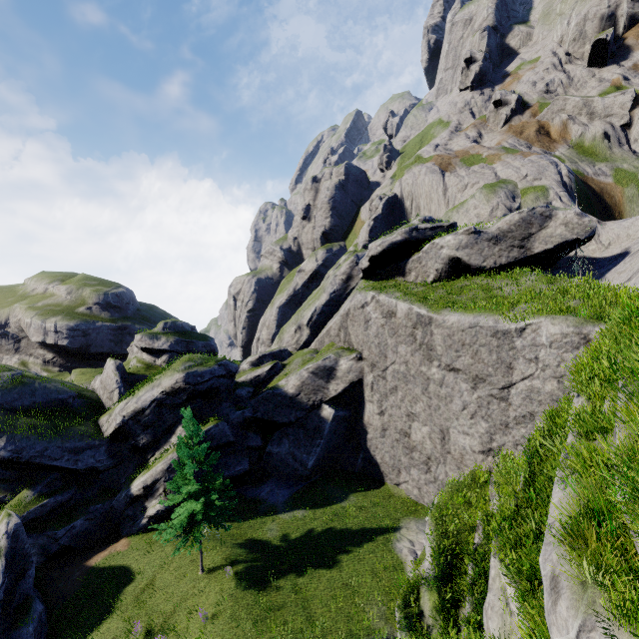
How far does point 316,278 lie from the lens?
6406 centimetres

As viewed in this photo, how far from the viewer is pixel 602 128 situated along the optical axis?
156ft

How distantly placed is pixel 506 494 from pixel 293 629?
12811 millimetres

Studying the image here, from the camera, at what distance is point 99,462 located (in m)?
26.6

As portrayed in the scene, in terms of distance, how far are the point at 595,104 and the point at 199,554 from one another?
251 feet

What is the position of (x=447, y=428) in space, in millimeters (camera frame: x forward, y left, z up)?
(22281, -8947, -7624)

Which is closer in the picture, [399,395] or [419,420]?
[419,420]

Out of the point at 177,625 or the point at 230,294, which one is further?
the point at 230,294

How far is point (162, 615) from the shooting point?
18781mm

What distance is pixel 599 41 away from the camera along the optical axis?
5491 centimetres

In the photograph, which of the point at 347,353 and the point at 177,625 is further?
the point at 347,353

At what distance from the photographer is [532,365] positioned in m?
17.2

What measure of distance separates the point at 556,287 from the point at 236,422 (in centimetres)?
2689

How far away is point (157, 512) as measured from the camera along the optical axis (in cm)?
2541

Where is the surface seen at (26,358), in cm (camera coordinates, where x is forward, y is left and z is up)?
(4866, 4463, -601)

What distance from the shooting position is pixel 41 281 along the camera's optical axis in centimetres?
5850

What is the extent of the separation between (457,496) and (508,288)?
15.0 meters

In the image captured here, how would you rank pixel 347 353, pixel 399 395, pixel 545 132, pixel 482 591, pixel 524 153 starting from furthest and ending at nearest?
1. pixel 545 132
2. pixel 524 153
3. pixel 347 353
4. pixel 399 395
5. pixel 482 591

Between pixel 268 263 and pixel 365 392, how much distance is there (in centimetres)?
5050

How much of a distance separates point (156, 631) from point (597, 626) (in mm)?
23336

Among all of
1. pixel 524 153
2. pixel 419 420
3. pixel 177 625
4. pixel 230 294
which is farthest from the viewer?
pixel 230 294

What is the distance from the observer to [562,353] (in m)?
16.1

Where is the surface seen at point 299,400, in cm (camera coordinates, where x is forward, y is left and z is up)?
(3156, 202, -804)
